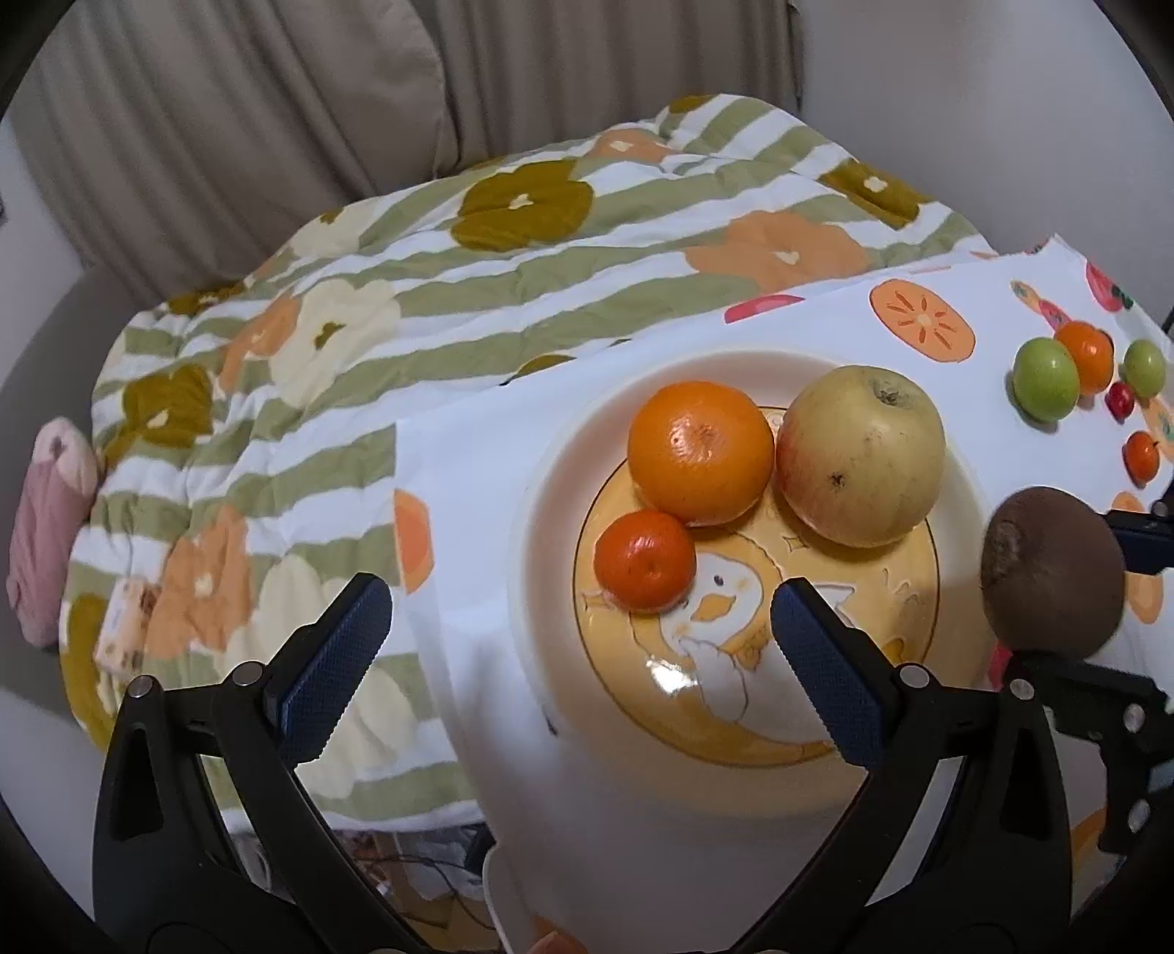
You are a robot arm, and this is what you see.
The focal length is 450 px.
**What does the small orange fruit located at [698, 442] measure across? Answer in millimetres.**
The small orange fruit located at [698, 442]: about 56 millimetres.

